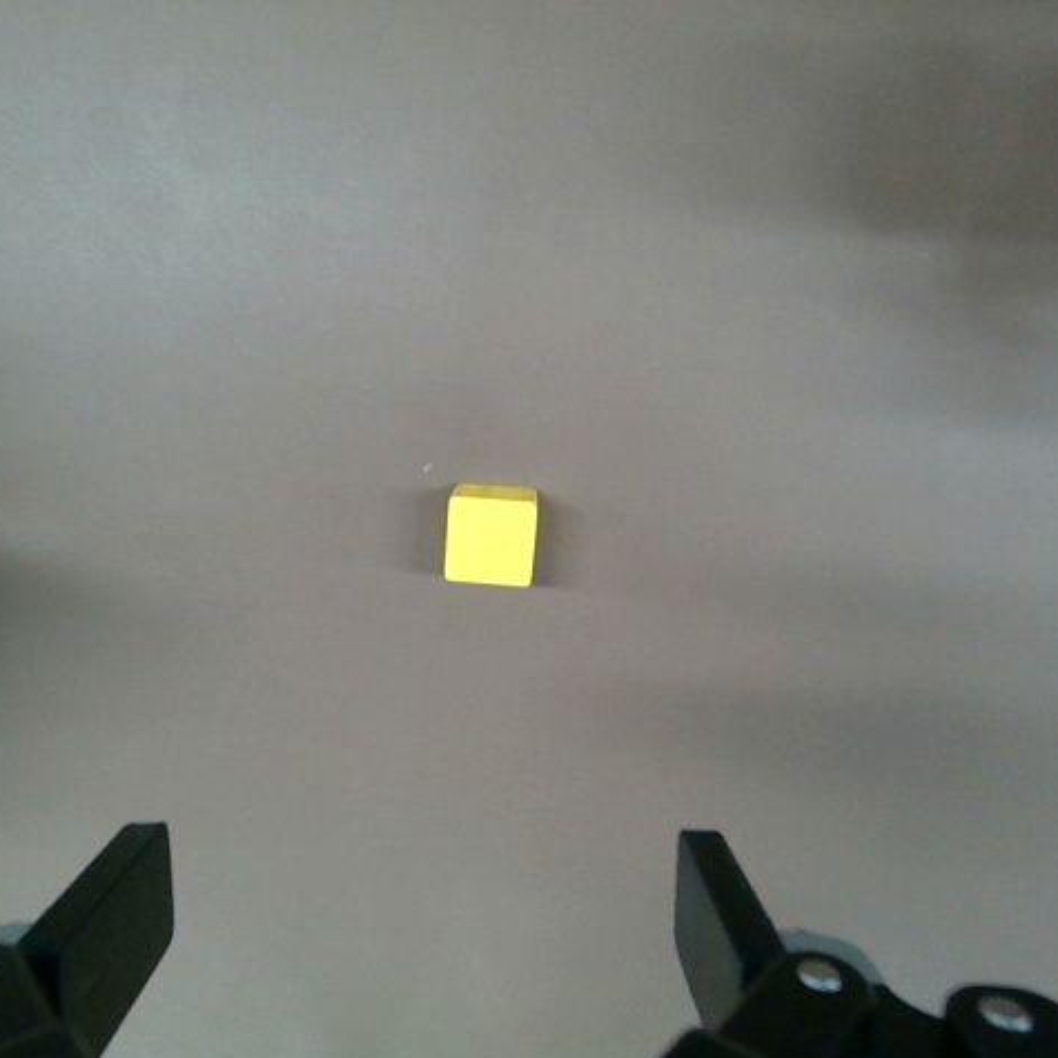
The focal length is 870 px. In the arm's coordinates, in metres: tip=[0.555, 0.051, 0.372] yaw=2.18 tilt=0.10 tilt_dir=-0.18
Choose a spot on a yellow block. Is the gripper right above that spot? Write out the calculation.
Yellow block: pixel (491, 544)
Spot straight below the gripper: (504, 537)
Gap right in the image ≈ -0.007 m
Gap up in the image ≈ -0.003 m
Image right, in the arm's axes = (cos(yaw), sin(yaw)) = (cos(2.18), sin(2.18)) = (-0.572, 0.820)
Image up, in the arm's axes = (-sin(yaw), cos(yaw)) = (-0.820, -0.572)
Move = gap right · image right + gap up · image up = -0.007 · (-0.572, 0.820) + (-0.003) · (-0.820, -0.572) = (0.006, -0.004) m
Target = tip + move = (0.555, 0.051) + (0.006, -0.004) = (0.561, 0.047) m
Length of the move = √(0.006² + (-0.004)²) = 0.007 m
Lined up (within 0.02 m)? 0.007 < 0.02, so yes
